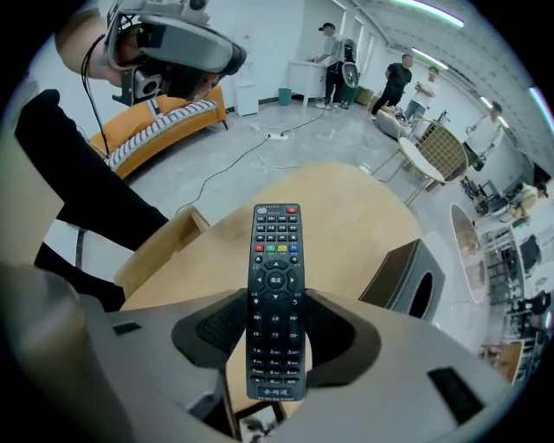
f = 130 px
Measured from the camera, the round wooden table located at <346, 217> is 29.7 centimetres away.
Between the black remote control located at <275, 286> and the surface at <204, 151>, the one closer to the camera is the black remote control located at <275, 286>.
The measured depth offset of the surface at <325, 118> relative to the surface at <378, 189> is 127.7 centimetres.
